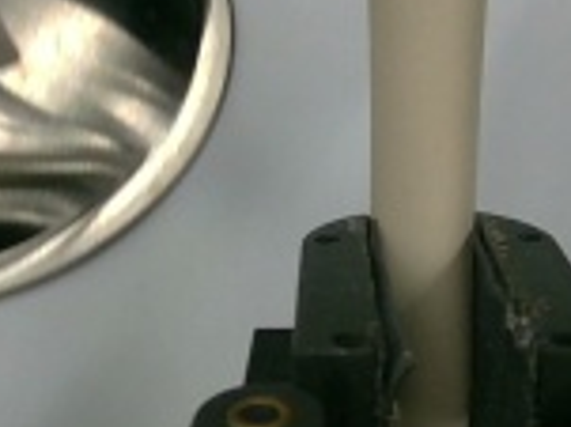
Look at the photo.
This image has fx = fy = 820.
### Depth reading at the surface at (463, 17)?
8.1 centimetres

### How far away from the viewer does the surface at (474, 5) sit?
8.1 centimetres

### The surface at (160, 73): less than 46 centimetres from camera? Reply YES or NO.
YES

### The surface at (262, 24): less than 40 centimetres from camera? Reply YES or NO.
YES

